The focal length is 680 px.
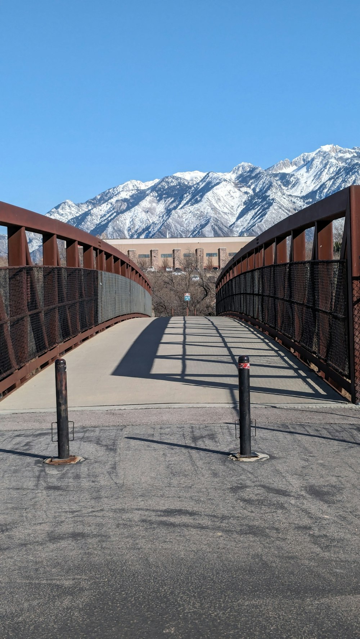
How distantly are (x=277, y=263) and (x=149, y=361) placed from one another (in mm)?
3412

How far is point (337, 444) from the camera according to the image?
6320mm

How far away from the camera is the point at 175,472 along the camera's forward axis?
5.58m

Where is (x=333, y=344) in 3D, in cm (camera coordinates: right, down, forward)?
(203, 33, 898)

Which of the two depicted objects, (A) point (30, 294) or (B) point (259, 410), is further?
(A) point (30, 294)

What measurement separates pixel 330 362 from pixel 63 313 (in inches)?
223

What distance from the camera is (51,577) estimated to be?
3.68 m

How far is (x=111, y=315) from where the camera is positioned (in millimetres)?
20156

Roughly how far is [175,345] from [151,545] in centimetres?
980

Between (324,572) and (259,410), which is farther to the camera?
(259,410)

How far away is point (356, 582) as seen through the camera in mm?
3535

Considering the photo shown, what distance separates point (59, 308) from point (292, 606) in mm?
9628

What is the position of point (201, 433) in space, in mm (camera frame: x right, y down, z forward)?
(216, 1153, 6855)

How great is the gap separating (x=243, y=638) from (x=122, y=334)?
46.8 ft

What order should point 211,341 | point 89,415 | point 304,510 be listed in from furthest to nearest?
point 211,341, point 89,415, point 304,510

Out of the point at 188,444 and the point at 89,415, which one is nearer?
the point at 188,444

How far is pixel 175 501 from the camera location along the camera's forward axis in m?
4.86

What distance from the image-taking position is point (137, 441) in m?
6.59

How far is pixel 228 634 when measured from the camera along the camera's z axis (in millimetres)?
3055

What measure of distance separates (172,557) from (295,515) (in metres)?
1.02

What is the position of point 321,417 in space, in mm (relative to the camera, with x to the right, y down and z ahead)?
(1562, 1078, 7496)

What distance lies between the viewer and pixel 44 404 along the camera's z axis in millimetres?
8547

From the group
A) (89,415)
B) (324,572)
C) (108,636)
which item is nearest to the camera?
(108,636)
